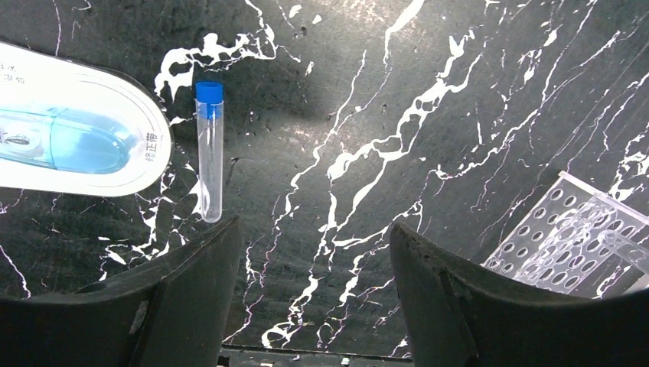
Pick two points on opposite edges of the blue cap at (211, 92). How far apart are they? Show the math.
Real size ≈ 1.3 cm
Endpoints: (196, 92), (223, 92)
Apparent size = 223 − 196 = 27 px
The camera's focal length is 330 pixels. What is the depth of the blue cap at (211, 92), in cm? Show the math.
Distance from the camera = focal length × real size / apparent size = 330 × 1.3 / 27 = 15.9 cm
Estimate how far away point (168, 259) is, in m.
0.10
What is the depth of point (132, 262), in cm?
21.6
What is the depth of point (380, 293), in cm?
28.5
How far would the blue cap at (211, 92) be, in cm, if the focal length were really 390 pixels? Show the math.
Distance from the camera = focal length × real size / apparent size = 390 × 1.3 / 27 = 18.8 cm
